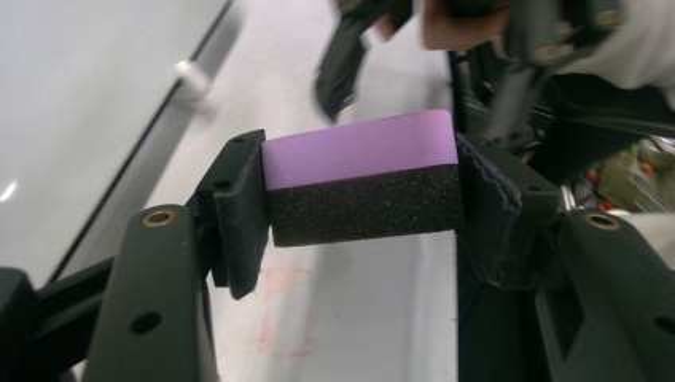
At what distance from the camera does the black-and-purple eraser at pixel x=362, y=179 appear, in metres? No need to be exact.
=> 0.09 metres
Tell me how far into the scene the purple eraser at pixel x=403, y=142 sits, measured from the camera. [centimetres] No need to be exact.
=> 9 centimetres
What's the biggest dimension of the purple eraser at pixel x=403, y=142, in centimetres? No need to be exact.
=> 5 centimetres
